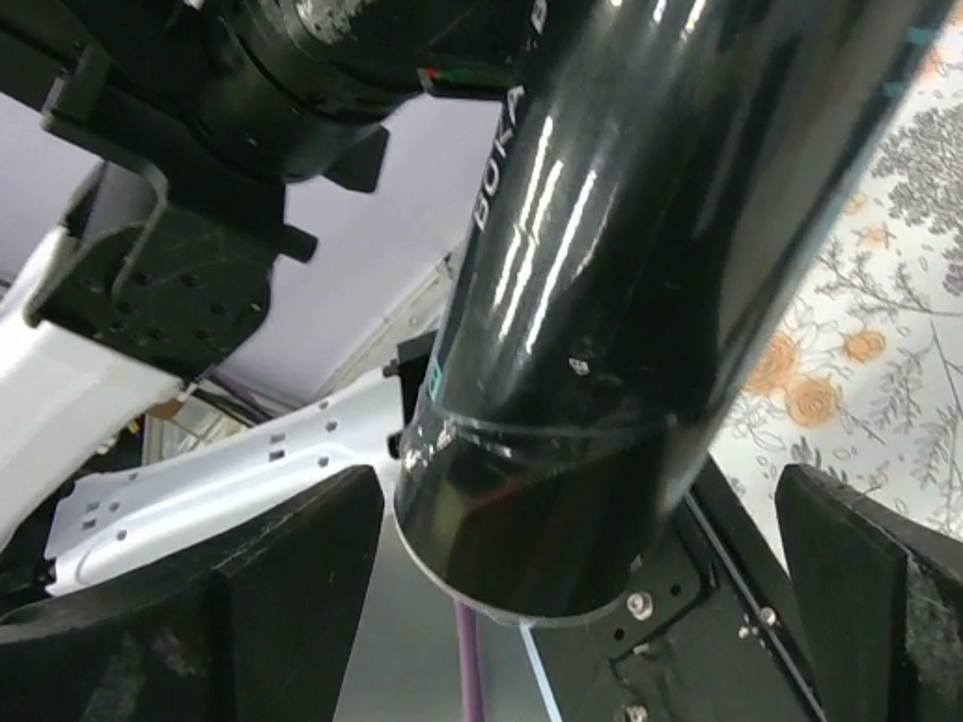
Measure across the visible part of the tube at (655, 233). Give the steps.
Actual size: about 5.9 cm
Opposite edges: (494, 145), (786, 304)
Size in pixels = sqrt((786 - 494)^2 + (304 - 145)^2) = 332 px
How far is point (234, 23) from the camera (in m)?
0.181
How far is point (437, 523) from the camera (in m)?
0.158
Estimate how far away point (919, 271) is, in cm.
37.6
